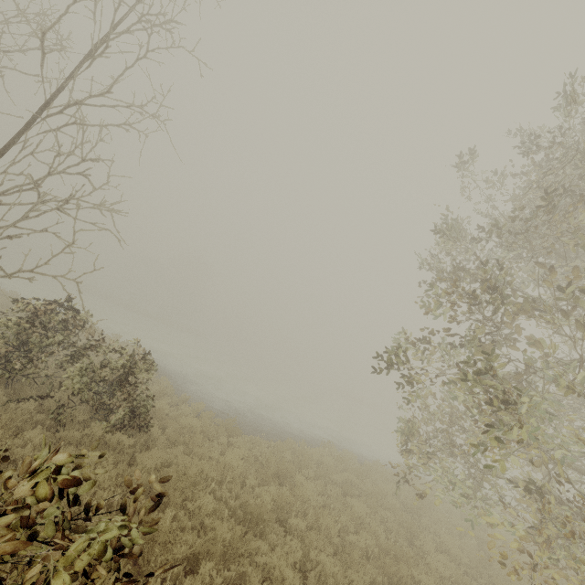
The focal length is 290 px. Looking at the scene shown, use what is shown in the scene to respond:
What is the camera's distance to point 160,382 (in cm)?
1385

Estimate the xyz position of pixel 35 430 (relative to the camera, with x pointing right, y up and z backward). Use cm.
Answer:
(-527, -282, -599)

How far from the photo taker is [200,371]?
75.3 feet

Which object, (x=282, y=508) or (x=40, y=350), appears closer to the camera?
(x=282, y=508)

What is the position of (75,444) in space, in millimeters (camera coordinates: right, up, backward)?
(-4847, -3398, -6531)

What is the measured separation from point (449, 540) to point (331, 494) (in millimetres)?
3572

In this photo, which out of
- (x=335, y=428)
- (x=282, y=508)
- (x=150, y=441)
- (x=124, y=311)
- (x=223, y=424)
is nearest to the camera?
(x=282, y=508)

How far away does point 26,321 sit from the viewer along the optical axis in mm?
7242

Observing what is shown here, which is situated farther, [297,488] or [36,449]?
[297,488]

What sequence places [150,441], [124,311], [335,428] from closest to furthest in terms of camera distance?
[150,441] < [335,428] < [124,311]

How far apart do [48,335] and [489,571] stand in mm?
13295

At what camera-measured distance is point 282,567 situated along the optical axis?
4.64 metres

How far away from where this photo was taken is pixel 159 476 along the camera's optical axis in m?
5.96

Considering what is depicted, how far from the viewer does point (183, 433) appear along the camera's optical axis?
9211 mm

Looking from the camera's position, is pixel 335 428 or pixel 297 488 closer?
pixel 297 488

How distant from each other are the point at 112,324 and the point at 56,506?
32442mm

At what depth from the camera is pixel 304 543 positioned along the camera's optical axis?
19.3 ft

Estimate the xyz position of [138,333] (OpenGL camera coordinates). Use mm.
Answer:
(-16159, -4267, -30688)

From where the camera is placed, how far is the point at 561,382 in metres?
4.68

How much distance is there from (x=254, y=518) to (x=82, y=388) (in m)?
5.02

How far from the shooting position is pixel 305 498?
7730 mm
